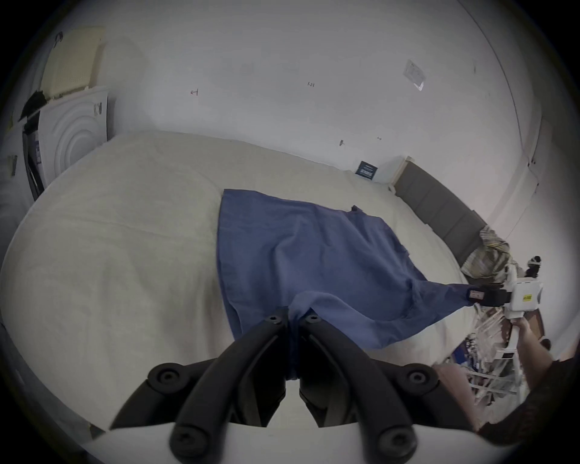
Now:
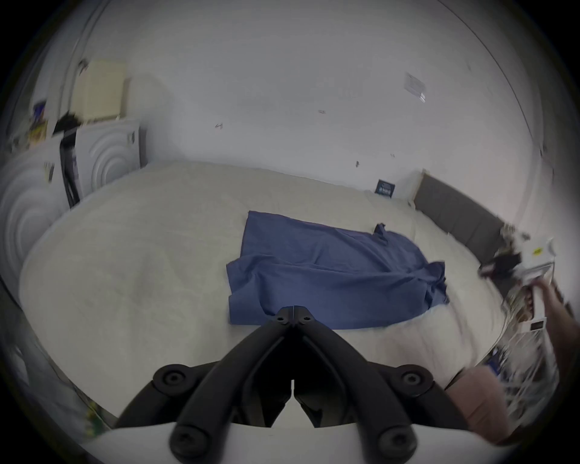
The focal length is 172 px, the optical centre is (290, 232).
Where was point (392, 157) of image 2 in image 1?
[378, 140]
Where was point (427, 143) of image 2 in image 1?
[416, 131]
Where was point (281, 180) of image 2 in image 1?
[259, 154]
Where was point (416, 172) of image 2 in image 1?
[400, 158]
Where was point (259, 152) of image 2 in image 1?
[236, 122]
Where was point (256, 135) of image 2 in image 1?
[235, 103]
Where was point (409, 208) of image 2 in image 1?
[389, 195]
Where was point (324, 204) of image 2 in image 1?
[305, 185]
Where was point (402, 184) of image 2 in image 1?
[384, 167]
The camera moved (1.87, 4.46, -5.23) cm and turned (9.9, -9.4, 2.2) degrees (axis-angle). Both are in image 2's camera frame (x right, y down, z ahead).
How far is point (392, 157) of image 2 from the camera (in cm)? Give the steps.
In image 1: (378, 140)
Lens distortion: too large to triangulate
Estimated depth ≈ 109.1 cm
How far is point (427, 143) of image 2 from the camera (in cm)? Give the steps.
In image 1: (416, 131)
Lens distortion: too large to triangulate
Estimated depth ≈ 100.3 cm
